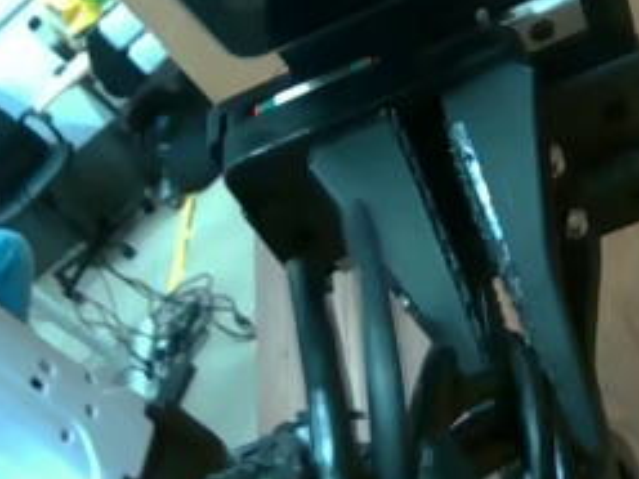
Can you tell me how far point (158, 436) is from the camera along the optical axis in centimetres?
43.4

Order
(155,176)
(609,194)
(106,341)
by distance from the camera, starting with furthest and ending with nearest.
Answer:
1. (155,176)
2. (106,341)
3. (609,194)

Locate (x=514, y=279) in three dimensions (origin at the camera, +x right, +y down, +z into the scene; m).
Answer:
(0.035, 0.007, 0.147)

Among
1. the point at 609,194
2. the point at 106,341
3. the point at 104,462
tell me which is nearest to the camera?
the point at 609,194

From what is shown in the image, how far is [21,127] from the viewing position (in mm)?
3779

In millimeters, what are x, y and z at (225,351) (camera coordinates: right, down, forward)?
(-292, 350, 2731)

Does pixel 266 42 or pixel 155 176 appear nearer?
pixel 266 42

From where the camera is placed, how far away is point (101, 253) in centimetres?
398.0

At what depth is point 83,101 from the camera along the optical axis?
3.958 m

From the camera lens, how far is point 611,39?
0.182m

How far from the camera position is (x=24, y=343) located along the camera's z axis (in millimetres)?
400

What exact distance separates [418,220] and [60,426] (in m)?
0.287

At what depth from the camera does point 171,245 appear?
3.642 metres

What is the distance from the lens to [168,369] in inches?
112.97

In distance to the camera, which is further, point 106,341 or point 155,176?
point 155,176

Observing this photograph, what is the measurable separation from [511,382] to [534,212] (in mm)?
31

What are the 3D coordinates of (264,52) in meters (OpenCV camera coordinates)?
(-0.011, -0.037, 0.164)

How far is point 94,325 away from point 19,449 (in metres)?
3.208

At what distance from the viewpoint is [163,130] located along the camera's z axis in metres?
3.842

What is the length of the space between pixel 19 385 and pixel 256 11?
0.285 meters

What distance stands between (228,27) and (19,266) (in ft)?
6.977

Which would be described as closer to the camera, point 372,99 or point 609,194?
point 372,99
